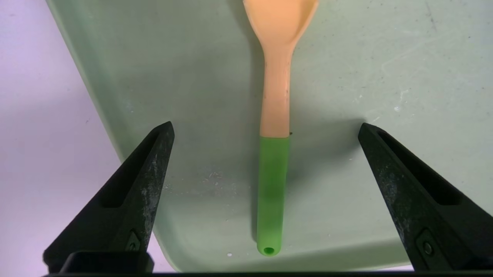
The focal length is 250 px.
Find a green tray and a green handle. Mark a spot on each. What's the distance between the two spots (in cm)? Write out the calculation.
Green tray: at (385, 76), depth ≈ 11.7 cm
Green handle: at (272, 184), depth ≈ 12.7 cm
Gap in the image plane ≈ 7.5 cm
Depth gap = 12.7 - 11.7 = 1.0 cm
Straight-line distance = √(gap in the image plane² + depth gap²) = √(7.5² + 1.0²) = 7.6 cm
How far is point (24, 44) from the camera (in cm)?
12.7
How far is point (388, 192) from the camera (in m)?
0.097
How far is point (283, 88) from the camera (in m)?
0.110
